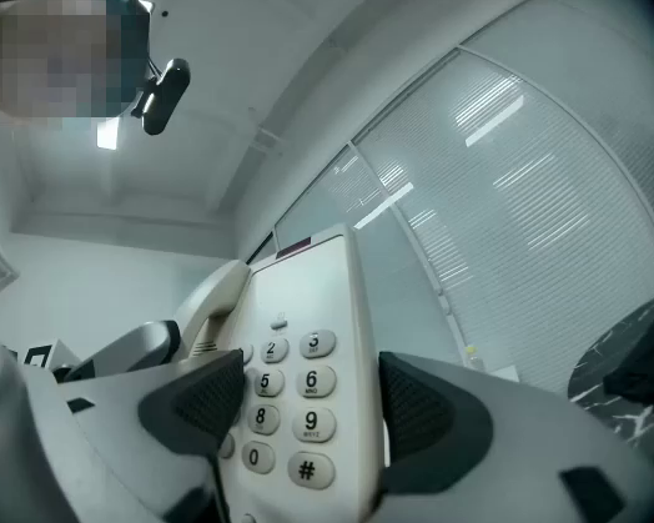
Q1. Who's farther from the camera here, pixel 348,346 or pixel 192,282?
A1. Pixel 192,282, it's more distant.

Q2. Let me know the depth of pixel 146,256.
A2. Maybe 151 cm.

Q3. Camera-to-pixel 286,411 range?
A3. Roughly 7 cm from the viewpoint.

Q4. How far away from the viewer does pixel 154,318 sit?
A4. Looks like 132 cm.

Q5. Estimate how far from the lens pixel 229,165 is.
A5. Its depth is about 190 cm.

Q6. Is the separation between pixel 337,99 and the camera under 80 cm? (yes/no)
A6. no

